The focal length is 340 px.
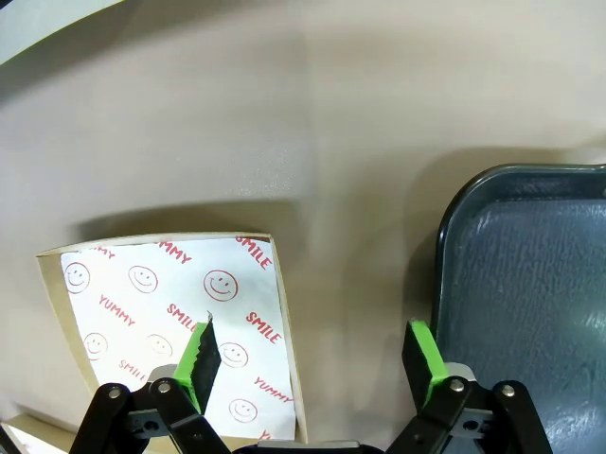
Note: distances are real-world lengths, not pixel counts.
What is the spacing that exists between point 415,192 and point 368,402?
0.407ft

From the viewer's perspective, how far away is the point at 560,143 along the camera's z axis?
0.13 m

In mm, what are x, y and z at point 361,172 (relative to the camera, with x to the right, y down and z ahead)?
(23, -27, 146)

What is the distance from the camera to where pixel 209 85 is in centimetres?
13.8

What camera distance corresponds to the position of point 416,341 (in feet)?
0.38

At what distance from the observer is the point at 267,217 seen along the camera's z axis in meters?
0.15

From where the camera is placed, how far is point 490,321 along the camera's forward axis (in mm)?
157

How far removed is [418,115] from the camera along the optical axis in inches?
5.36

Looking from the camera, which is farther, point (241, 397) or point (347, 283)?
point (241, 397)

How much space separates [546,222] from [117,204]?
216 mm

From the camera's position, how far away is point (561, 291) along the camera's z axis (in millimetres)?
149

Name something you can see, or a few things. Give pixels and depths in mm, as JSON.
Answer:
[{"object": "empty lined box", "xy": [171, 313], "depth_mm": 174}, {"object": "black tray", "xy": [530, 285], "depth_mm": 150}]

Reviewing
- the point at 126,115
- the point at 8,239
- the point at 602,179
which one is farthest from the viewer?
the point at 8,239

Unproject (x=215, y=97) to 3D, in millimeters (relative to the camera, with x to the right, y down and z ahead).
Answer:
(-40, -60, 139)

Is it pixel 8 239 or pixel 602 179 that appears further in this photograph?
pixel 8 239

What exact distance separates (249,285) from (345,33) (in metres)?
0.12

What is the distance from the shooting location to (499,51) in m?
0.12

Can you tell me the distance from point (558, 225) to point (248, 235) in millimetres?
153
